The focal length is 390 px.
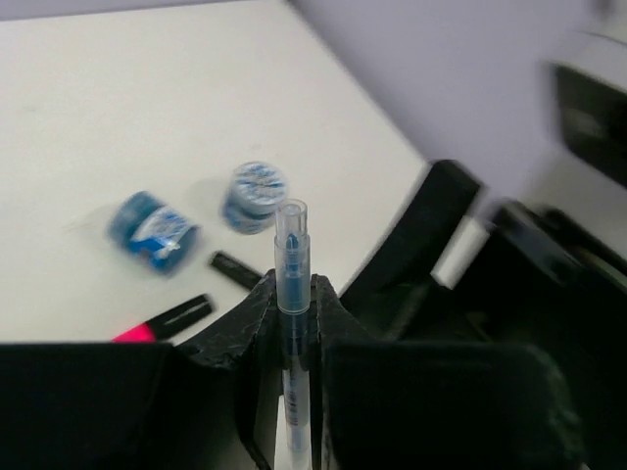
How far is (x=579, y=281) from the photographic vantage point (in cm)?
11.4

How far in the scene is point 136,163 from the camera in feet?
1.57

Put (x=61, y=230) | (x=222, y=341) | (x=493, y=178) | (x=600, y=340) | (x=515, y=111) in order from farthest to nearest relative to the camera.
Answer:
(x=493, y=178) > (x=515, y=111) > (x=61, y=230) > (x=600, y=340) > (x=222, y=341)

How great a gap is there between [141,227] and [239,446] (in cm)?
35.9

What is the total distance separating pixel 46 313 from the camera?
1.200 ft

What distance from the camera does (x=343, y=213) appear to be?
0.58 m

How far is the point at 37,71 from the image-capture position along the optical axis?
0.48 m

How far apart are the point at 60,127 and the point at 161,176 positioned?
0.13 meters

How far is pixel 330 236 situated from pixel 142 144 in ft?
0.91

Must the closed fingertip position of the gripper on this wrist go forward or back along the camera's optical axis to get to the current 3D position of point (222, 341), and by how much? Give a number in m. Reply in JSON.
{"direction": "back", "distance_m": 0.068}

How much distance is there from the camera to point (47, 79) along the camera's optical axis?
1.577ft

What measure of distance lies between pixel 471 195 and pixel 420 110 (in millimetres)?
646

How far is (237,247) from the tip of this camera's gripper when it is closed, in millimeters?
343

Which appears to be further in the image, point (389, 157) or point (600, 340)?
point (389, 157)

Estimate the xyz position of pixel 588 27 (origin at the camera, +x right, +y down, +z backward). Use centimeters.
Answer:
(36.6, -28.0, -50.7)

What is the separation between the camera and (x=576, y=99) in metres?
0.11

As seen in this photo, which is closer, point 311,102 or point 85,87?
point 85,87

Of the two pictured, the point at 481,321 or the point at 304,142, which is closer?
the point at 481,321

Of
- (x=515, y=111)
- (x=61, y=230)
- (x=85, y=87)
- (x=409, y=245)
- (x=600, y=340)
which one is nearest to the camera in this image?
(x=600, y=340)

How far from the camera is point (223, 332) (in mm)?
86

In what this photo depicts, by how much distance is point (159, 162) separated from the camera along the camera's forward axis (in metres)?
0.49

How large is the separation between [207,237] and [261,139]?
19.0 centimetres

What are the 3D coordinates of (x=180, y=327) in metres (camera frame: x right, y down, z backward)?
(-0.138, 0.093, -0.399)

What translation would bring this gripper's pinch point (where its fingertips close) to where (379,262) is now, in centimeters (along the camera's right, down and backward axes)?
(3.2, -0.7, -0.3)

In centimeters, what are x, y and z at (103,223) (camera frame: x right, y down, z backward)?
(-23.5, -1.7, -42.7)

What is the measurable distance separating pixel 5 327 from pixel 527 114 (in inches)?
28.47

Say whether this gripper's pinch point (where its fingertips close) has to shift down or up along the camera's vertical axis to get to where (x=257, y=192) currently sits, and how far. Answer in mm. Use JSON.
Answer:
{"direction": "up", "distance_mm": 70}
